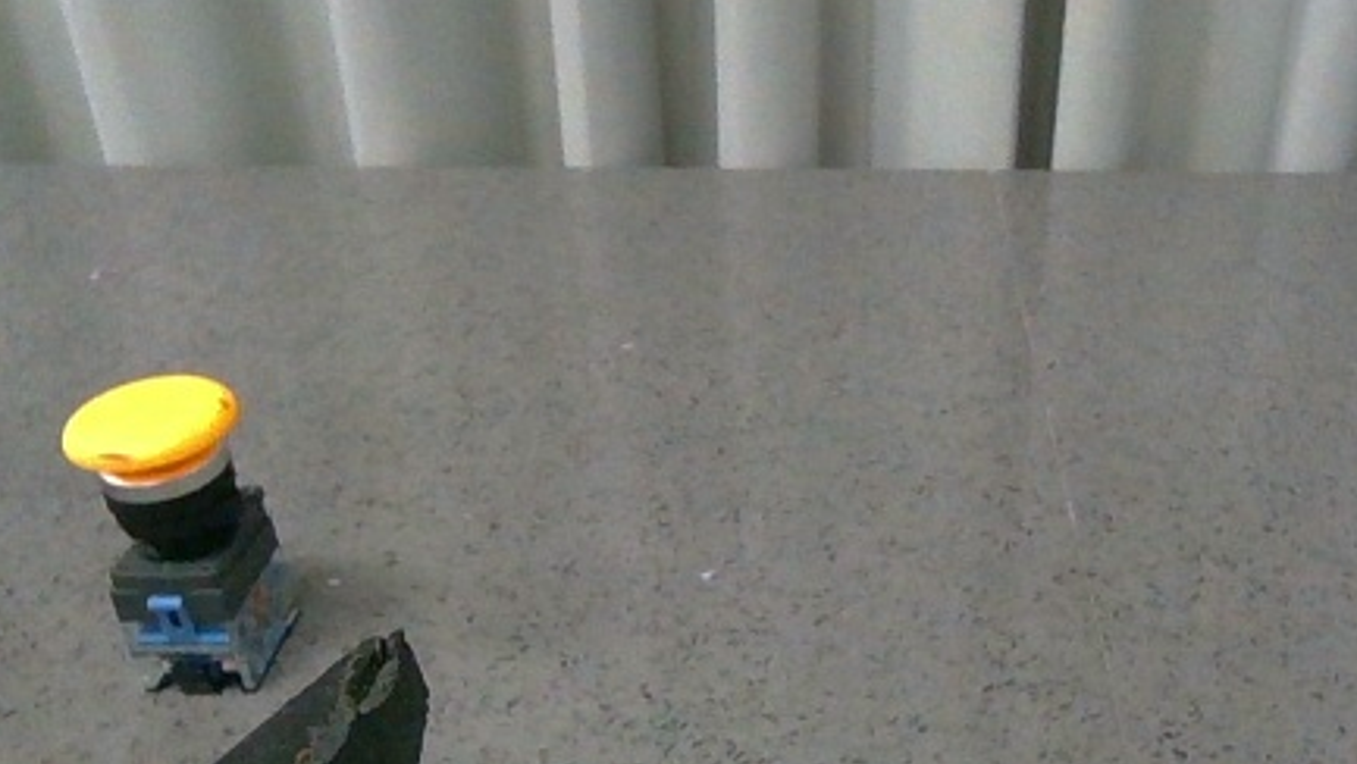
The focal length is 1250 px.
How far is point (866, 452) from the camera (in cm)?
42.6
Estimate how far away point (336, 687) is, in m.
0.088
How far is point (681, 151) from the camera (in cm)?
71.2
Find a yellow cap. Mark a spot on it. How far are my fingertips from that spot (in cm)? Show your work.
Where the fingertips would meet: pixel (885, 667), depth ≈ 10.0 cm
Yellow cap: pixel (155, 427), depth ≈ 29.2 cm
Forward = object depth - fingertip depth = 29.2 - 10.0 = 19.2 cm
Right of the fingertips ≈ -15.7 cm
Down from the fingertips ≈ -1.3 cm
Distance = sqrt(forward^2 + right^2 + down^2) = sqrt(19.2^2 + (-15.7)^2 + (-1.3)^2) = 24.8 cm
